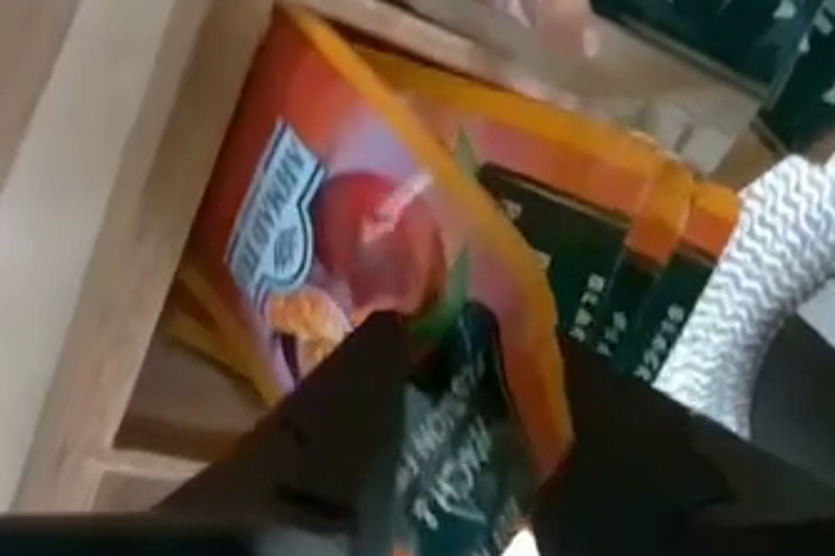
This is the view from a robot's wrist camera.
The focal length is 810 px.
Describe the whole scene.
A black gripper reaches into a wooden box with compartments, where orange and dark green tea sachets are stored. The front sachet has a picture of fruit on it and sits between the gripper's jaws. A white braided sleeve curves in at the right, and more dark packets are partly visible at the top right.
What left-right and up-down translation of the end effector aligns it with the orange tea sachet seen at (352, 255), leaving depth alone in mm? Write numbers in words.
Left fifteen millimetres; up fourteen millimetres
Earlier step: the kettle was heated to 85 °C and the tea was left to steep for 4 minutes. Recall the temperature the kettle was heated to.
85 °C
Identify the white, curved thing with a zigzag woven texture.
It looks like a braided sleeve or a thick cord.
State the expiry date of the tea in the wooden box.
Can't tell from the photo.
